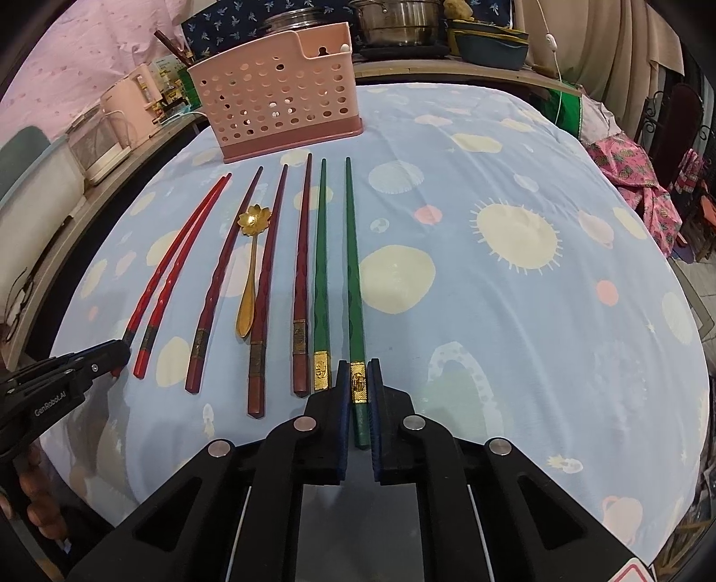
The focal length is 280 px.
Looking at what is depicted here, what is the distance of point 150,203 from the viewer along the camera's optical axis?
29.0 centimetres

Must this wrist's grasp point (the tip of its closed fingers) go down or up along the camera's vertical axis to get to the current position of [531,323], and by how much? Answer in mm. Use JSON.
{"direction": "up", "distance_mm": 25}

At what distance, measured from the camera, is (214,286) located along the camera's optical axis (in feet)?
0.56

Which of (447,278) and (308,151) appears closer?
(447,278)

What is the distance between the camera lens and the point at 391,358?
5.14 inches

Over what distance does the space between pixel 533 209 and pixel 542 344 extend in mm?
114

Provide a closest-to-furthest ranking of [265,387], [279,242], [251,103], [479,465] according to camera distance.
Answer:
[479,465]
[265,387]
[279,242]
[251,103]

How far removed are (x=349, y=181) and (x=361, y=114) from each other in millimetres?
193

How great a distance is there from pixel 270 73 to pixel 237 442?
32.4cm

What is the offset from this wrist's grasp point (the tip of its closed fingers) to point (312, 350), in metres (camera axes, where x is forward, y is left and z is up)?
(0.010, 0.026, 0.011)

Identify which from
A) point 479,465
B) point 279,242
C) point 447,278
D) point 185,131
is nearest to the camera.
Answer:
point 479,465

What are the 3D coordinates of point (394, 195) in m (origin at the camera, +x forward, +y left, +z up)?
(0.199, -0.026, 0.080)

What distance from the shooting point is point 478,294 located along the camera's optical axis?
0.466ft

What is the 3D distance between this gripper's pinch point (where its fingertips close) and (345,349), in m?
0.02

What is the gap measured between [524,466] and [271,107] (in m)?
0.35

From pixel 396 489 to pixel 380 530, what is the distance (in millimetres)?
20

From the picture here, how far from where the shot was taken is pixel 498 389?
0.11 metres

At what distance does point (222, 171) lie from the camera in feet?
0.93

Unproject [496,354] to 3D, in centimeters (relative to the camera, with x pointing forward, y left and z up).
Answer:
(12.3, -6.7, -2.6)

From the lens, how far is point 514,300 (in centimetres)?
13.7

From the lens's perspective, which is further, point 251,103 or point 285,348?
point 251,103

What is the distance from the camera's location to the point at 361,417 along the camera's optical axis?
0.11m

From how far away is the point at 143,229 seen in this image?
0.827ft

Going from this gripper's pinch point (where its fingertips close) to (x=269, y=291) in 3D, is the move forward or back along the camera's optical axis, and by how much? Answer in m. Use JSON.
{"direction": "forward", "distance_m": 0.035}

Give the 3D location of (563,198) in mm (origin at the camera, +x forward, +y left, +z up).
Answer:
(179, -174, 88)

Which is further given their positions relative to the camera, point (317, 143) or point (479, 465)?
point (317, 143)

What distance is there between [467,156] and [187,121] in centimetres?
70.1
